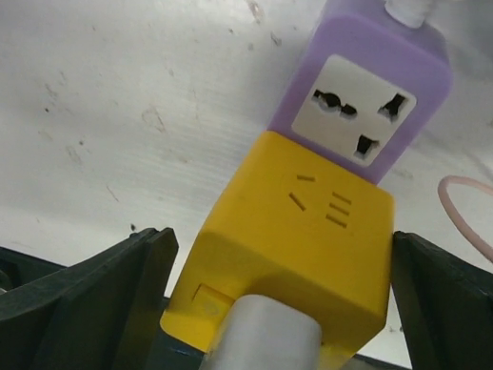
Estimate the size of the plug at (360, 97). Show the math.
Physical span ≈ 5.1 cm
Edges: (330, 158), (399, 23)
Apparent span = √((399 - 330)² + (158 - 23)²) = 152 px
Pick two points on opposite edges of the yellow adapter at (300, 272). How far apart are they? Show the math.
Physical span ≈ 5.7 cm
Edges: (203, 224), (385, 315)
Apparent span = √((385 - 203)² + (315 - 224)²) = 203 px
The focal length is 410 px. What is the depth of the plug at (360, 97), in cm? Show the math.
Depth = focal length · physical span / apparent span = 410 · 5.1 / 152 = 13.8 cm
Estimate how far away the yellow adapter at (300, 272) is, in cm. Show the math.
Depth = focal length · physical span / apparent span = 410 · 5.7 / 203 = 11.5 cm
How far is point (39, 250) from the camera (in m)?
0.288
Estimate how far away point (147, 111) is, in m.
0.198
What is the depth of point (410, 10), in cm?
13.2
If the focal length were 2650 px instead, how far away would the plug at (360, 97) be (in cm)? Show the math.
Depth = focal length · physical span / apparent span = 2650 · 5.1 / 152 = 88.9 cm
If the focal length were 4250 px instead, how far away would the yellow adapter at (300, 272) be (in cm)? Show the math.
Depth = focal length · physical span / apparent span = 4250 · 5.7 / 203 = 119.3 cm
